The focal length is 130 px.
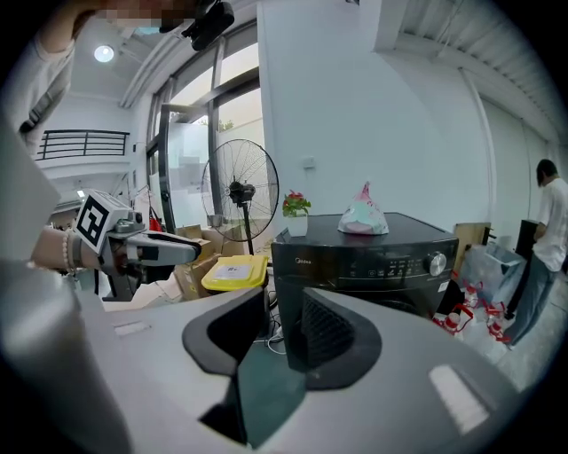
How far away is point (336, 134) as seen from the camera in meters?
0.87

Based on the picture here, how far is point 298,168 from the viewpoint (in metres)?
1.04

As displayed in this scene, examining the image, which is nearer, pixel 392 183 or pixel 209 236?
pixel 392 183

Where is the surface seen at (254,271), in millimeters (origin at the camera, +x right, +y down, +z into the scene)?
(-170, 297, 777)

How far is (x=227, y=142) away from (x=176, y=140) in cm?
114.5

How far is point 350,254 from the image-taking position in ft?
1.04

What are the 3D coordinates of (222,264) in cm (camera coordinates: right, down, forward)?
(-42.1, 29.3, 87.3)

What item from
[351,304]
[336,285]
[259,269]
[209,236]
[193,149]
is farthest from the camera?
[193,149]

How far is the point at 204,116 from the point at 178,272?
2.10m

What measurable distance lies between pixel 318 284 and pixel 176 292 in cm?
173.7

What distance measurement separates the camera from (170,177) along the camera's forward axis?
132.6cm

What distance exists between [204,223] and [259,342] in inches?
64.21

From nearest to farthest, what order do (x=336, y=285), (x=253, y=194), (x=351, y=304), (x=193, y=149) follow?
1. (x=351, y=304)
2. (x=336, y=285)
3. (x=253, y=194)
4. (x=193, y=149)

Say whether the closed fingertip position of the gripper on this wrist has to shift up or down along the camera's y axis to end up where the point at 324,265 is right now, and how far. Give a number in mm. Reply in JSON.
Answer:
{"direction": "down", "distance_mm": 65}

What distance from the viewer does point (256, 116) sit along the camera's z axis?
1.36 meters

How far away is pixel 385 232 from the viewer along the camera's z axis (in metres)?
0.35

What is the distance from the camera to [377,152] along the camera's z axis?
0.80 meters

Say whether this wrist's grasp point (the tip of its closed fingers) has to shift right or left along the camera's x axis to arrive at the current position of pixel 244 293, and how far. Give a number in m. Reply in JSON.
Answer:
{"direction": "left", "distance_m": 0.022}

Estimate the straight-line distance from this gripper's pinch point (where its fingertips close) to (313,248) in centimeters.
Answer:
26.6

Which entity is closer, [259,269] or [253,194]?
[259,269]

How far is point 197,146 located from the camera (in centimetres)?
152.8

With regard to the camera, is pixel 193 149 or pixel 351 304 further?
pixel 193 149

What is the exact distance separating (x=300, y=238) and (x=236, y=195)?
725mm

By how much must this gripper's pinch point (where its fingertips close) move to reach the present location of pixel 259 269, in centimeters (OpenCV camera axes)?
(-13.5, 23.6, 70.0)

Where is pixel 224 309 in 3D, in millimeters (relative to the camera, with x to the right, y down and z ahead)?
(-34, 51, 68)

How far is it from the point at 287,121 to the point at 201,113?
59.75 inches

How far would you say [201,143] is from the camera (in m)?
1.55
